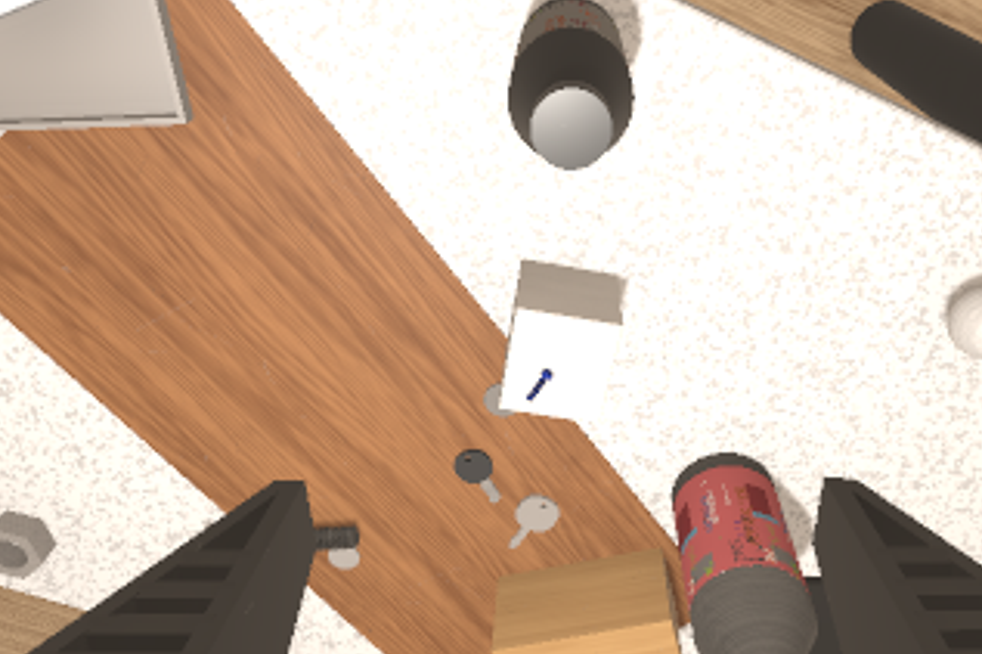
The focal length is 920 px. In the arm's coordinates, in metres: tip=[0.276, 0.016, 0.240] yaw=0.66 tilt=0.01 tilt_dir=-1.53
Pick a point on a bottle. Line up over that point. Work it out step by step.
Bottle: at (571, 75)
Where the gripper would land: (565, 89)
Error right in the picture ≈ 0.003 m
Error up in the picture ≈ 0.000 m
Picture right, in the arm's axes = (cos(yaw), sin(yaw)) = (cos(0.66), sin(0.66)) = (0.790, 0.613)
Picture up, in the arm's axes = (-sin(yaw), cos(yaw)) = (-0.613, 0.790)
Move = error right · picture right + error up · picture up = 0.003 · (0.790, 0.613) + 0.000 · (-0.613, 0.790) = (0.002, 0.002) m
Target = tip + move = (0.276, 0.016) + (0.002, 0.002) = (0.278, 0.018) m
Length of the move = √(0.002² + 0.002²) = 0.003 m
Lined up to begin with (within 0.02 m)? 0.003 < 0.02, so yes
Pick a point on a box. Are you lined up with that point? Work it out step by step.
Box: at (562, 342)
Where the gripper would land: (565, 89)
Error right in the picture ≈ -0.002 m
Error up in the picture ≈ -0.144 m
Picture right, in the arm's axes = (cos(yaw), sin(yaw)) = (cos(0.66), sin(0.66)) = (0.790, 0.613)
Picture up, in the arm's axes = (-sin(yaw), cos(yaw)) = (-0.613, 0.790)
Move = error right · picture right + error up · picture up = -0.002 · (0.790, 0.613) + (-0.144) · (-0.613, 0.790) = (0.087, -0.115) m
Target = tip + move = (0.276, 0.016) + (0.087, -0.115) = (0.363, -0.099) m
Length of the move = √(0.087² + (-0.115)²) = 0.144 m
Lined up (within 0.02 m)? 0.144 ≥ 0.02, so no
